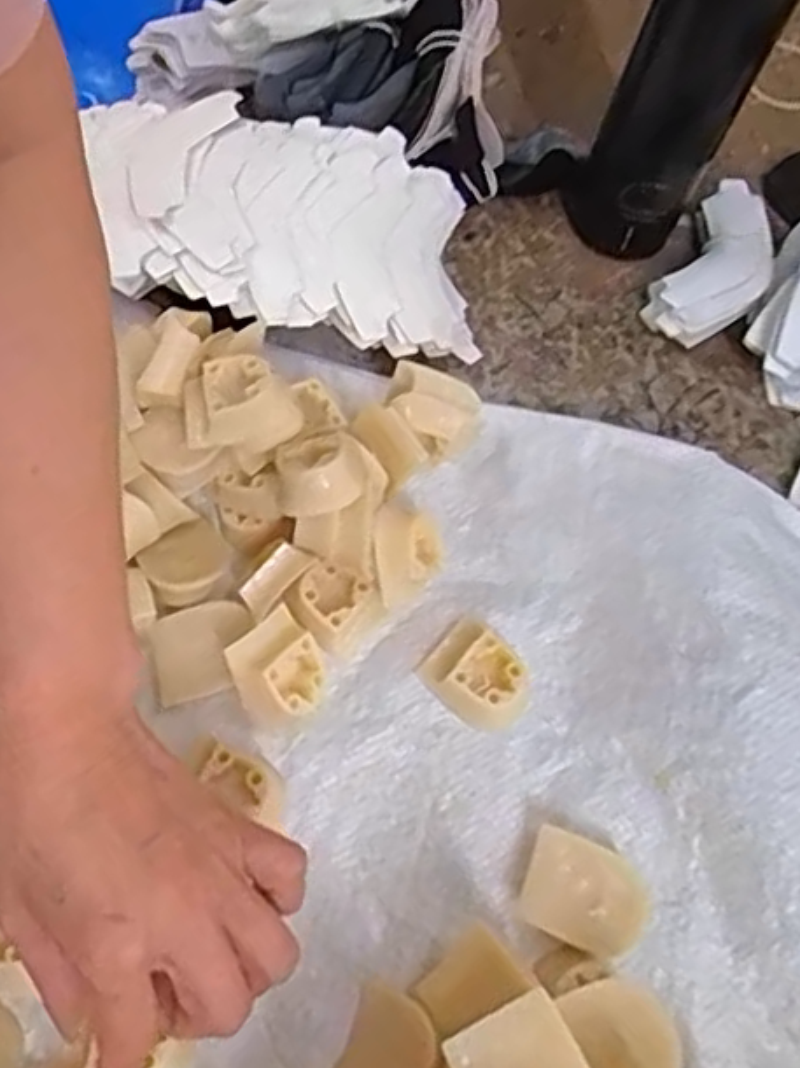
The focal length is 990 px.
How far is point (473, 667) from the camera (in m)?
0.434
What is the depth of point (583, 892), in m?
0.385
